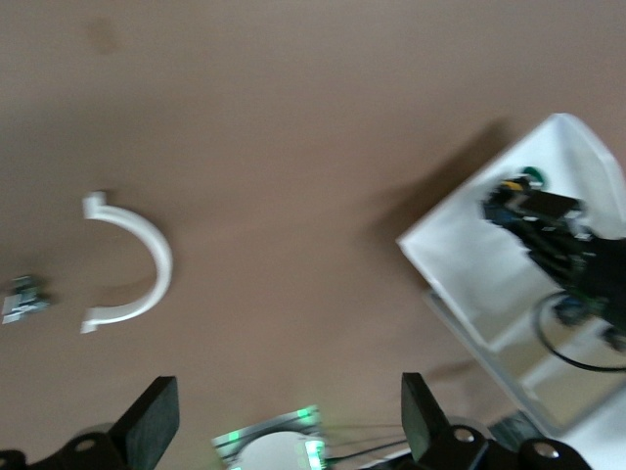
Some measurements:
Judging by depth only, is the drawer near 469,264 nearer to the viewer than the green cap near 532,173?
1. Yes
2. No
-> 2
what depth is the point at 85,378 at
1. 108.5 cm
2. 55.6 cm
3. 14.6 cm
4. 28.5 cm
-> 2
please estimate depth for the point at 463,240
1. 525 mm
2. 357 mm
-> 1
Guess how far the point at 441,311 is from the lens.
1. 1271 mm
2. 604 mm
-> 2
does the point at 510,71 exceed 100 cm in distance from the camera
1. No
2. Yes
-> 1
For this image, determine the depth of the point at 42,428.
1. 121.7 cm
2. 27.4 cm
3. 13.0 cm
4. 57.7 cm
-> 4
